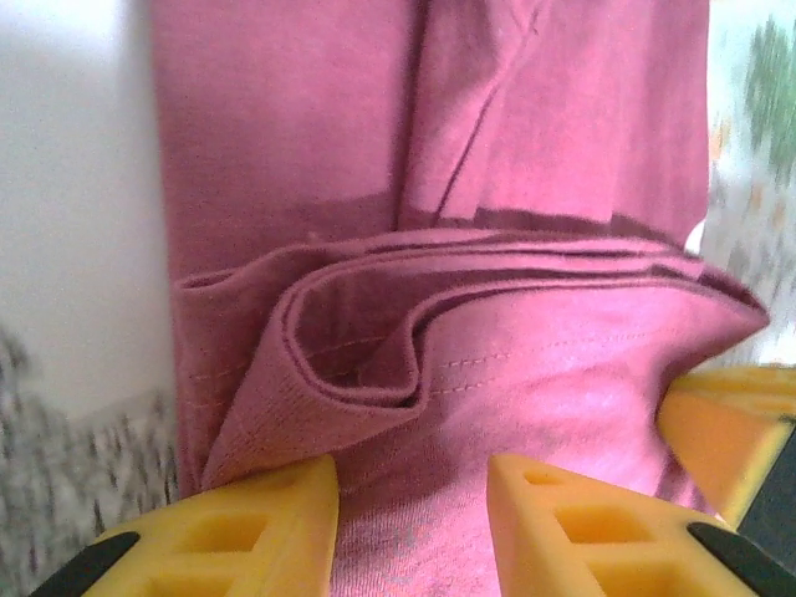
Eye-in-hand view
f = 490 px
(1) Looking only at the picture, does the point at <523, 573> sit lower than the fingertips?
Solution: yes
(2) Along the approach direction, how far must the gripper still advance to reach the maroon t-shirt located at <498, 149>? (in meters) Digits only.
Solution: 0.044
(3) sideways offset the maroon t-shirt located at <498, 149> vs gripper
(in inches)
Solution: right by 0.8
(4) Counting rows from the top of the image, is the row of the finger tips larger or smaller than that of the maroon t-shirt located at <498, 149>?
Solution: larger
